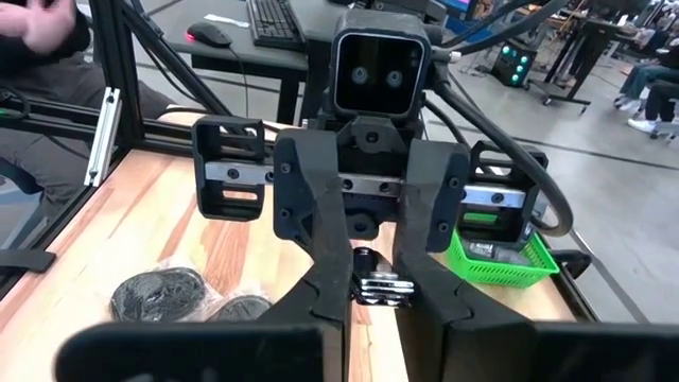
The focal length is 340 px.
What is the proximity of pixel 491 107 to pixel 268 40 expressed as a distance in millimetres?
3443

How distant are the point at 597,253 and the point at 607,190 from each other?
1.031 m

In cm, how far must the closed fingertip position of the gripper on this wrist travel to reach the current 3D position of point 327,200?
3.7

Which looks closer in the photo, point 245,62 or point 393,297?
point 393,297

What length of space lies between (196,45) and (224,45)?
0.216ft

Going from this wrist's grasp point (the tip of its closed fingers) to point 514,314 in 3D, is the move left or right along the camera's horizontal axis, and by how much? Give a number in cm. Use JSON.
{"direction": "right", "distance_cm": 2.1}

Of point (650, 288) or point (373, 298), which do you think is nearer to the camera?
point (373, 298)

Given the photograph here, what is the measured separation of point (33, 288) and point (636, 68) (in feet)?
18.660

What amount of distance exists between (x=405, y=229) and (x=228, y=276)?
0.369 meters

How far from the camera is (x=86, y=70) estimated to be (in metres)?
1.117

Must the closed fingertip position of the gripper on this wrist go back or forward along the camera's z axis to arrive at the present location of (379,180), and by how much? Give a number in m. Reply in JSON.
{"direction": "forward", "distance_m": 0.074}

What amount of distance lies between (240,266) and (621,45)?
20.574ft

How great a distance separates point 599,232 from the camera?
2354 millimetres

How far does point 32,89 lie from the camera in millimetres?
993

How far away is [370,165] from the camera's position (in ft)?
0.617

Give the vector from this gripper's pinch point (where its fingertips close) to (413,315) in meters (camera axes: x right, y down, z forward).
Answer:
(0.006, 0.010, -0.030)

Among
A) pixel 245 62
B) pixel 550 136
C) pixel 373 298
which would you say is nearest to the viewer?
pixel 373 298

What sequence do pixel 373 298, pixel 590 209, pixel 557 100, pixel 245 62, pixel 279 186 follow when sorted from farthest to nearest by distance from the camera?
1. pixel 557 100
2. pixel 590 209
3. pixel 245 62
4. pixel 279 186
5. pixel 373 298

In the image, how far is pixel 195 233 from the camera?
0.483 m

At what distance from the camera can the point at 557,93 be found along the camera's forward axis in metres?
4.387

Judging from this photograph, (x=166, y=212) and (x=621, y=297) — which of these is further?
(x=621, y=297)

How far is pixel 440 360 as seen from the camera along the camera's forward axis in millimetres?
64

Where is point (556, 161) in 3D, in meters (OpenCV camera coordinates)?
(1.973, -0.280, 3.129)

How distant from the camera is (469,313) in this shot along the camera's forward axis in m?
0.061

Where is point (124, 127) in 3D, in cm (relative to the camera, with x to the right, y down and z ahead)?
(-35.9, -10.8, 57.0)

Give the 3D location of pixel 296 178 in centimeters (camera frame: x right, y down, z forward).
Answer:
(-2.2, -0.7, 16.9)

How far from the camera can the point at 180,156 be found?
60.8 cm
